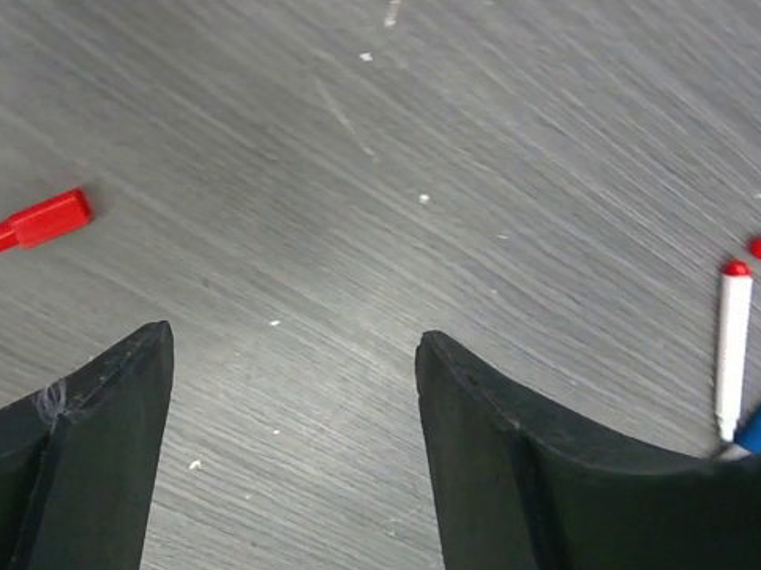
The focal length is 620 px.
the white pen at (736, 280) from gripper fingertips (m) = 0.214
